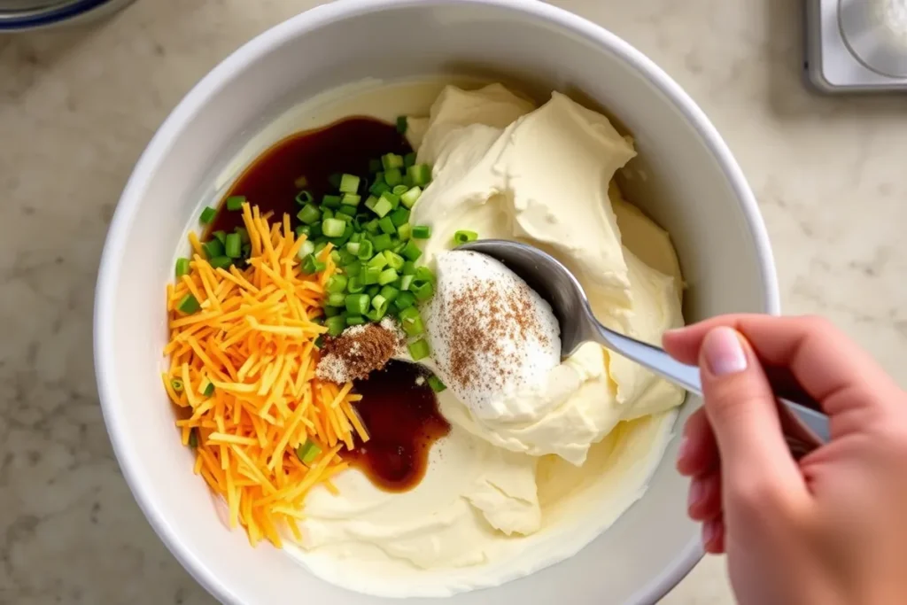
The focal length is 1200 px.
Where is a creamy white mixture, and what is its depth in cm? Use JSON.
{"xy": [540, 418], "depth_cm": 46.0}
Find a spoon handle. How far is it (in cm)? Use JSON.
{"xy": [686, 377], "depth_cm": 38.0}
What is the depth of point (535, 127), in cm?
45.9
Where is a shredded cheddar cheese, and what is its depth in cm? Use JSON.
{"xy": [256, 380], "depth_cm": 45.7}
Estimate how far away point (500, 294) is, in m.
0.455
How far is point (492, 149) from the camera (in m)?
0.460
